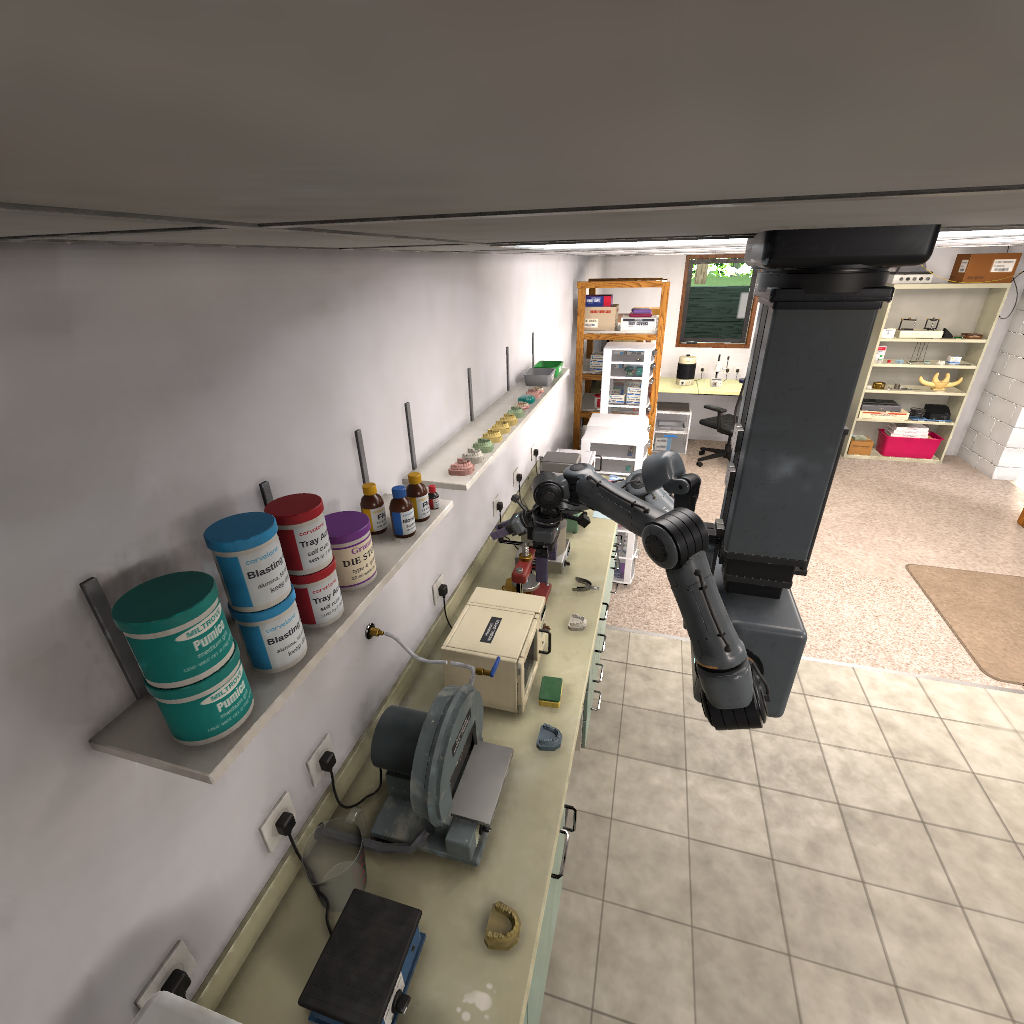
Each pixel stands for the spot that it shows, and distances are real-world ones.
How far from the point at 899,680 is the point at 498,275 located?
9.628 feet

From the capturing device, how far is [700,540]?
35.06 inches

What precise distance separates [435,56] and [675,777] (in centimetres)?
258.1

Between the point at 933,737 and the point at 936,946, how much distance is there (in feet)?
3.279

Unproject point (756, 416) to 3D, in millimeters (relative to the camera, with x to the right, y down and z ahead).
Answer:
(436, -170, 886)

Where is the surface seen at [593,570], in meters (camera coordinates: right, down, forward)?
(0.355, 0.255, 2.163)

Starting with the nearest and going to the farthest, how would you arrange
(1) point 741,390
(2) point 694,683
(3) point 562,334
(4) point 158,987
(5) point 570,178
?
(5) point 570,178 → (4) point 158,987 → (2) point 694,683 → (3) point 562,334 → (1) point 741,390

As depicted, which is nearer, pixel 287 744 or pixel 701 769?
pixel 287 744

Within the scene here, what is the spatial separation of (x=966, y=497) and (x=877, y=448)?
1.178m

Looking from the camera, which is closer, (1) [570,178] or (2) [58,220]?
(1) [570,178]

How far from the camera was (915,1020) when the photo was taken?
1.496 meters

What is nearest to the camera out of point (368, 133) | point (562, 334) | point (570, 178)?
point (368, 133)

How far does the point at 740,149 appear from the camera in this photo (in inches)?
6.83

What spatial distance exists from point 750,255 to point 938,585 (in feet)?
12.252

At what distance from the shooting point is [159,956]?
0.797 m

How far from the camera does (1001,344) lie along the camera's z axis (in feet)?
16.640

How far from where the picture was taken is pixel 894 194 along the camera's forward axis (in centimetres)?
30.2

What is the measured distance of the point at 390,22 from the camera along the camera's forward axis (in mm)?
76

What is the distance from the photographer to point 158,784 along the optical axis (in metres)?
0.763

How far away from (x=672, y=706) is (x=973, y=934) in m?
1.224

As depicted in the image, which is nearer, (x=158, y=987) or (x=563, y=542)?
(x=158, y=987)

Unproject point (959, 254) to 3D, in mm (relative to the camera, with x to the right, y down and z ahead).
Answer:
(4323, -2488, 4797)

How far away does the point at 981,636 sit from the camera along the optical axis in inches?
116.96
